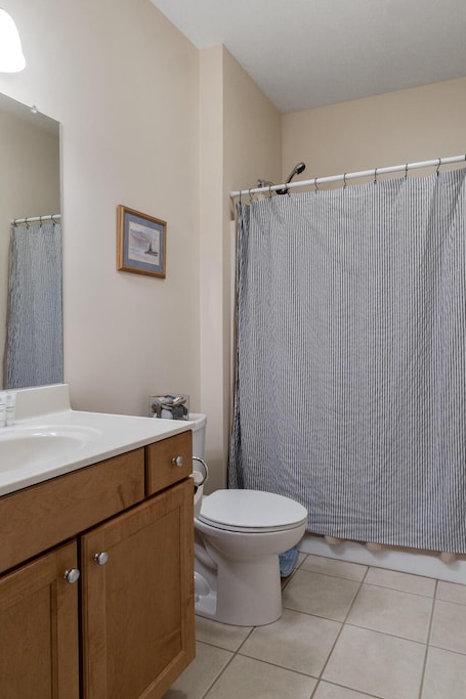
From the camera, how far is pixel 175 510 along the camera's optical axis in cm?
134

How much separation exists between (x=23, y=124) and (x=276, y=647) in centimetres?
191

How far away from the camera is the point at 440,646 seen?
1.70 m

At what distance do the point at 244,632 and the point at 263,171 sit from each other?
7.44 feet

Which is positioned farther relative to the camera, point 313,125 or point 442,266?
point 313,125

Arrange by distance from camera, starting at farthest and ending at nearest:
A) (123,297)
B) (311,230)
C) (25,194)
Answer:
(311,230) > (123,297) > (25,194)

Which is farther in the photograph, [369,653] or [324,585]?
[324,585]

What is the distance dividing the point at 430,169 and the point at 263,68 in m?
1.08

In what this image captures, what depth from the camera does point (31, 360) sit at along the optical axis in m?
1.53

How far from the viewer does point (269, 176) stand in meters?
2.82

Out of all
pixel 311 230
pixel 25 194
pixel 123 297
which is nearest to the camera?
pixel 25 194

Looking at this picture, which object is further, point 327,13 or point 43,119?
point 327,13

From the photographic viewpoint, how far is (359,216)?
214 cm

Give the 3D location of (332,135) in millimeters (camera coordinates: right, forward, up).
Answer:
(625, 2808, 1350)

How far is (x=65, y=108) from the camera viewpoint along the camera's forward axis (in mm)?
1579

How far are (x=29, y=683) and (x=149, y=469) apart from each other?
442mm

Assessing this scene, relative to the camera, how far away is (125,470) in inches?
45.9

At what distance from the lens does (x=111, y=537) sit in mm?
1125

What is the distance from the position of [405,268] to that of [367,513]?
3.71ft

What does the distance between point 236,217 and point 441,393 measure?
4.30ft

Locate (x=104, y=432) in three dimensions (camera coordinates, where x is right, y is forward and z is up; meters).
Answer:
(-0.33, 1.31, -0.21)

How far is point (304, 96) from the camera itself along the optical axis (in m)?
2.70

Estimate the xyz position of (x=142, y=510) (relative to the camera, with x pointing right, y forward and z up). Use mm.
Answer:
(-213, 1219, -380)
